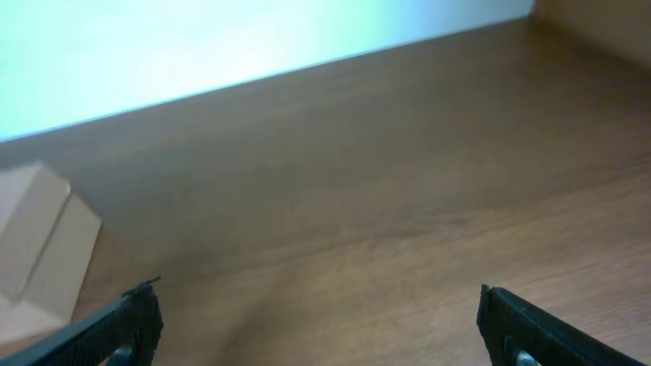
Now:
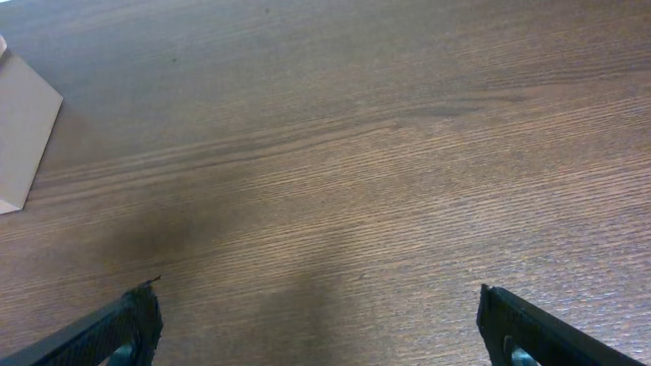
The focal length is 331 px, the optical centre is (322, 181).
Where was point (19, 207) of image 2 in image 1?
[65, 321]
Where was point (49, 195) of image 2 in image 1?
[90, 309]
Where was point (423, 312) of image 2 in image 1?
out of view
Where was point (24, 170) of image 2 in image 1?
[71, 287]
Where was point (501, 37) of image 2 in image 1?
[448, 170]
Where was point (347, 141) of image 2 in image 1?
[334, 259]
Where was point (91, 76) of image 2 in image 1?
[124, 200]
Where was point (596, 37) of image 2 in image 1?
[514, 171]
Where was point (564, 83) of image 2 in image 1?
[493, 209]
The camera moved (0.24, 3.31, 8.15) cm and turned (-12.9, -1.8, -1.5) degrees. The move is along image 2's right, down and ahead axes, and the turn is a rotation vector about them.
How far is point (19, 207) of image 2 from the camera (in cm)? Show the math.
Same point in image 1: (65, 321)
Lens distortion: small
Without the rotation = (65, 321) rotated by (12.9, 1.8, 1.5) degrees = (94, 232)
Disparity in x = 94 − 19 = 75 px
Pixels from centre = 94 − 322 = -228 px
Depth = (focal length × move right − pixels from centre × move ahead) ÷ disparity = (331 × 0.24 − (-228) × 8.15) ÷ 75 = (79.44 − (-1858.2)) ÷ 75 = 1937.64 ÷ 75 = 25.8 cm
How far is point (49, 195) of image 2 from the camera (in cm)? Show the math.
Same point in image 1: (90, 309)
Lens distortion: small
Without the rotation = (90, 309) rotated by (12.9, 1.8, 1.5) degrees = (115, 222)
Disparity in x = 115 − 49 = 66 px
Pixels from centre = 115 − 322 = -207 px
Depth = (focal length × move right − pixels from centre × move ahead) ÷ disparity = (331 × 0.24 − (-207) × 8.15) ÷ 66 = (79.44 − (-1687.05)) ÷ 66 = 1766.49 ÷ 66 = 26.8 cm
